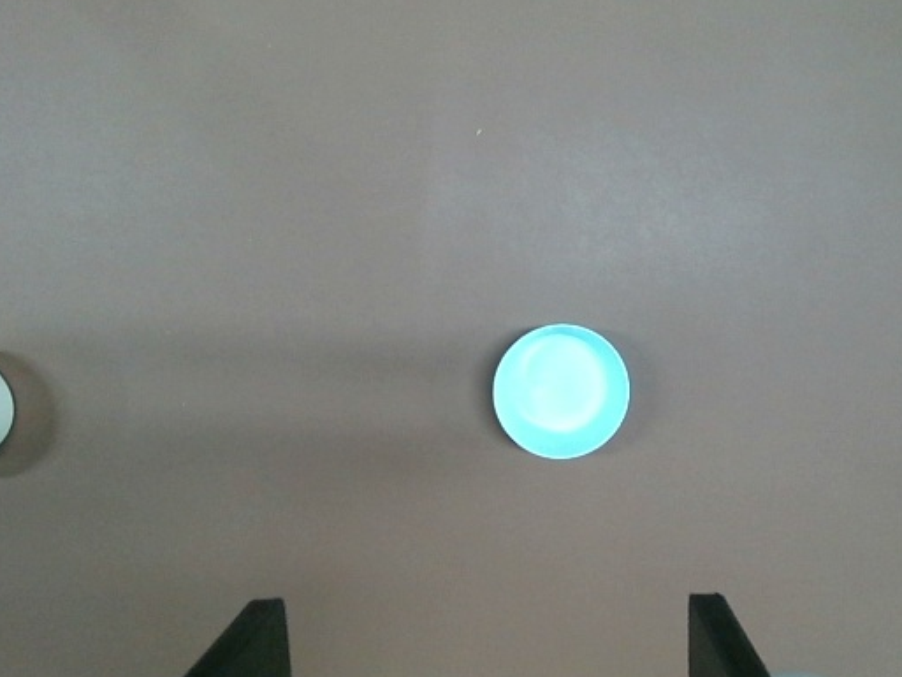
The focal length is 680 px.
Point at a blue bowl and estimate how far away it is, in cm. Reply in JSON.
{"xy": [561, 384], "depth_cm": 62.4}
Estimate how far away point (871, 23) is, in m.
0.607
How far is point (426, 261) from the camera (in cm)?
62.5
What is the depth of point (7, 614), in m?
0.654
